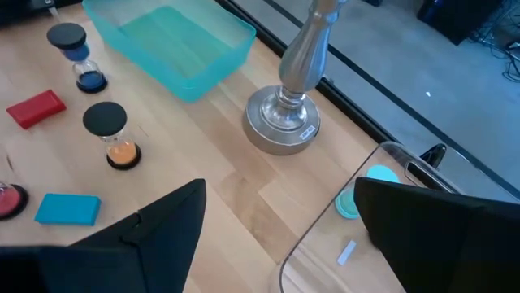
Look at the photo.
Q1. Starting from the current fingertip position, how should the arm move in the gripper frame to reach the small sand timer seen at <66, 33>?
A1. left by 277 mm; up by 73 mm; forward by 295 mm

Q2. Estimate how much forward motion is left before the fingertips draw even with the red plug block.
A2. 292 mm

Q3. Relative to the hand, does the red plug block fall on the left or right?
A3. left

